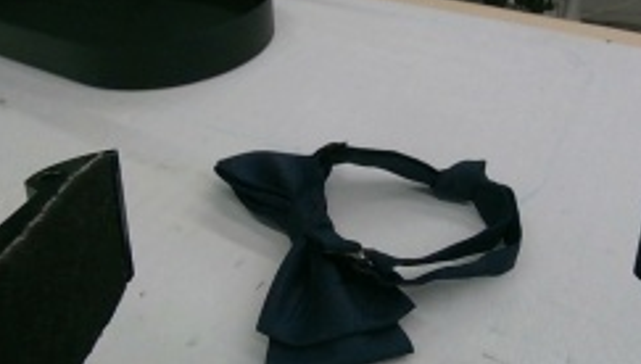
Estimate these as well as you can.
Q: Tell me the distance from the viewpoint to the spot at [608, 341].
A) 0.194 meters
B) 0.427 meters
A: A)
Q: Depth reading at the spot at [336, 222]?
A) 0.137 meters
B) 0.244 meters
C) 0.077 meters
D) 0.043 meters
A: B)
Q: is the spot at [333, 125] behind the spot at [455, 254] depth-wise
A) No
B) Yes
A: B)
